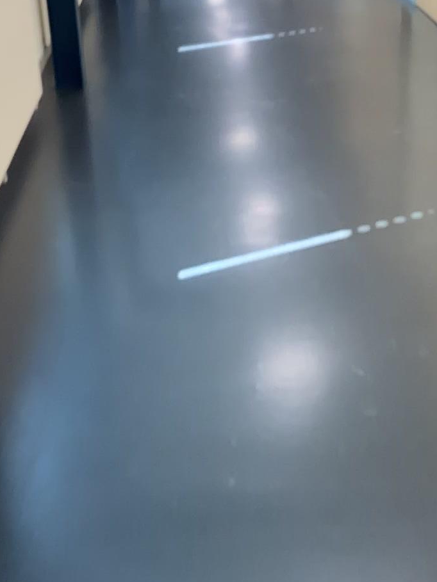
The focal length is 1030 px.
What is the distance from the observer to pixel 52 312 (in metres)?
3.30

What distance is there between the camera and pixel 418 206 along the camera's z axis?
4002 mm

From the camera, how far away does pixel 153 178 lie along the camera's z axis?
14.4ft

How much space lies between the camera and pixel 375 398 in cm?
279

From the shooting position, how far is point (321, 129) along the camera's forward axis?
492 cm

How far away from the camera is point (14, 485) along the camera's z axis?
2.52m

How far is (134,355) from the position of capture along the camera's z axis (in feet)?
10.00

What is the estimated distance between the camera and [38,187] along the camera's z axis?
169 inches

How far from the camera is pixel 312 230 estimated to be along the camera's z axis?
3.82 meters

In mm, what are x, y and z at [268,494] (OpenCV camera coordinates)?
(119, 473, 2454)

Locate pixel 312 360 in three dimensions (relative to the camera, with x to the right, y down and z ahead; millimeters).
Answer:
(271, 198, 2985)
